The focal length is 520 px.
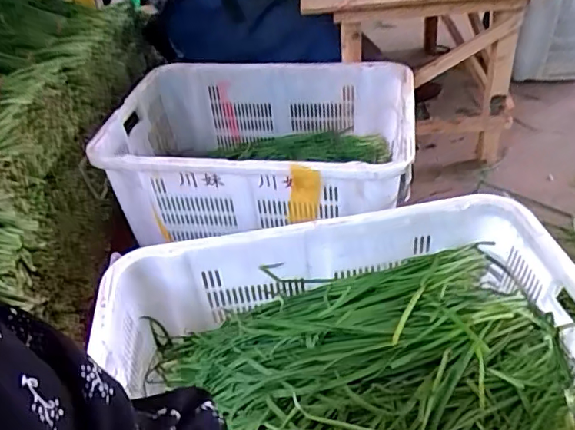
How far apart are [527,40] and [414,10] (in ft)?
3.150

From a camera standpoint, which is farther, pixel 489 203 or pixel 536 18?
pixel 536 18

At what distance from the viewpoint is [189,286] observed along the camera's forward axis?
2.873ft

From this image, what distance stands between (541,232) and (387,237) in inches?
9.35

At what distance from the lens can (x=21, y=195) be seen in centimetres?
94.2

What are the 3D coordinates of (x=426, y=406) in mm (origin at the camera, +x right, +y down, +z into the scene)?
(187, 259, 704)

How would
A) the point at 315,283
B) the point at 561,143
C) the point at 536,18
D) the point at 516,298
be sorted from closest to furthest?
the point at 516,298
the point at 315,283
the point at 561,143
the point at 536,18

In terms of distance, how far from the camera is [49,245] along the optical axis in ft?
3.384

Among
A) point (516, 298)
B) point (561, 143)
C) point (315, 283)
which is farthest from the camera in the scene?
point (561, 143)

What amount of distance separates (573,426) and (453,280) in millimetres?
266

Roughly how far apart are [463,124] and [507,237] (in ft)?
2.369

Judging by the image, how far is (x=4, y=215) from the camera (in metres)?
0.939

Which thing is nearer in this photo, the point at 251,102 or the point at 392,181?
the point at 392,181

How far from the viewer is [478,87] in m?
1.975

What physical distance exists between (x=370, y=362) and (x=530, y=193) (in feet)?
3.126

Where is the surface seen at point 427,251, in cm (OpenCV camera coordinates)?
(24.5, 6.4, 91.5)

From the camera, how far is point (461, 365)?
0.737m

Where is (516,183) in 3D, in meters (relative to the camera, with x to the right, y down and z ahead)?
(0.668, -0.093, 1.519)

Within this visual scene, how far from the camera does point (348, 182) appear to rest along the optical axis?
3.337 ft

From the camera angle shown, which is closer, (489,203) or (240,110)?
(489,203)

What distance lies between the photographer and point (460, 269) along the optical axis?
0.877 metres

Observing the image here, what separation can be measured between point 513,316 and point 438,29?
1.617m

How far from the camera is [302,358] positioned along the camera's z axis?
2.508 feet
